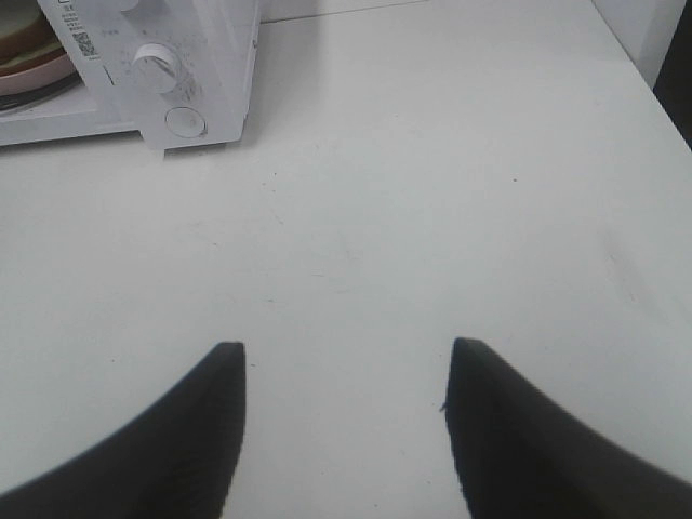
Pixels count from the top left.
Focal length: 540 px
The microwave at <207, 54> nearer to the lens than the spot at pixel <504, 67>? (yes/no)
Yes

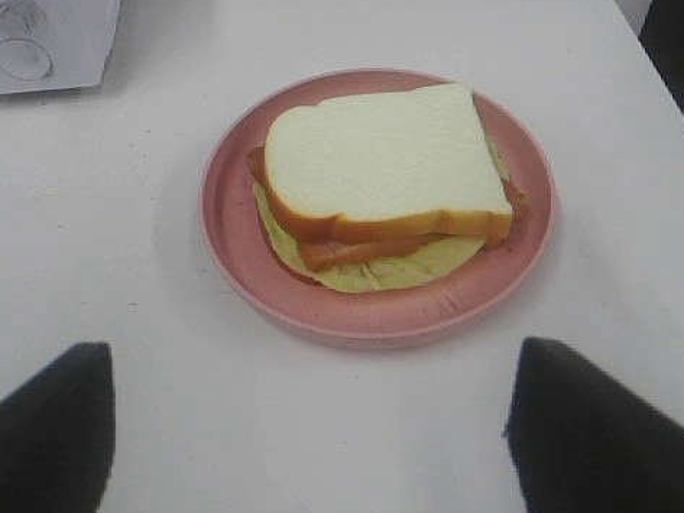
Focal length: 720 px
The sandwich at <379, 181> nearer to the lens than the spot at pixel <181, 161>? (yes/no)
Yes

